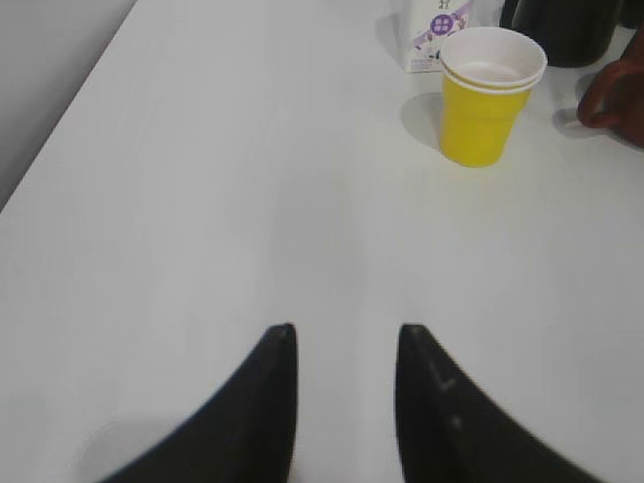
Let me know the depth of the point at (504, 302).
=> about 339 mm
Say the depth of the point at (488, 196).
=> about 398 mm
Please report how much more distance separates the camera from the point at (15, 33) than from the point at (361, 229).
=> about 69 mm
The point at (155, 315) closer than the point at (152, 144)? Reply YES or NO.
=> YES
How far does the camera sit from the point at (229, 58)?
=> about 521 mm
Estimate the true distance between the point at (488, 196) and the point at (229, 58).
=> about 281 mm
